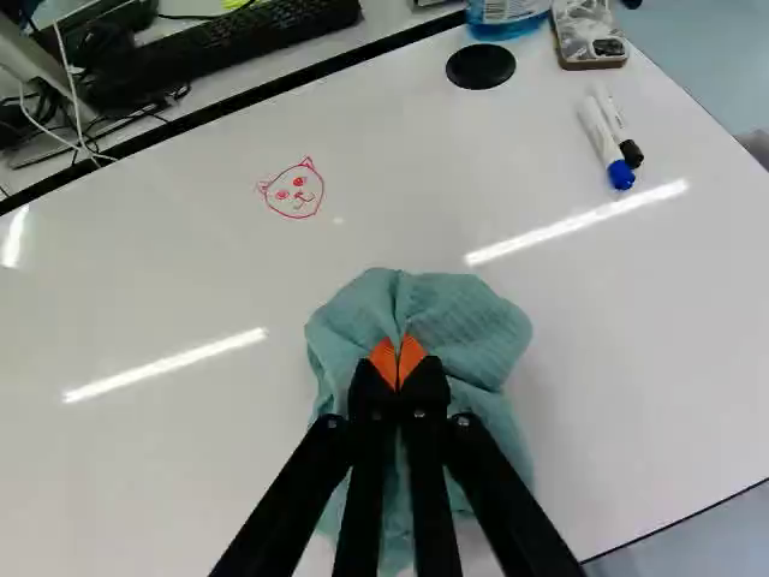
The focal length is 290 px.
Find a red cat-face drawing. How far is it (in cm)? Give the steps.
Position in the image: (292, 190)
Edge pixels: (271, 209), (321, 179)
Span in pixels = sqrt((321 - 271)**2 + (209 - 179)**2) = 58 px
Actual span ~ 7.0 cm
Depth = focal length * actual span / span in pixels = 290 * 7.0 / 58 = 35.0 cm
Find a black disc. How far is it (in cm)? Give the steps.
Position in the image: (481, 67)
Edge pixels: (446, 66), (516, 66)
Span in pixels = 516 - 446 = 70 px
Actual span ~ 9.0 cm
Depth = focal length * actual span / span in pixels = 290 * 9.0 / 70 = 37.3 cm
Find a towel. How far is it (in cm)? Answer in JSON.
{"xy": [463, 322], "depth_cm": 19.0}
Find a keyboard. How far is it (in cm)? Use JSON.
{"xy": [224, 49], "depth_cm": 42.2}
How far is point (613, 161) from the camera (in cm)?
28.8
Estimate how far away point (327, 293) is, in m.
0.296
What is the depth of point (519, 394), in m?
0.240
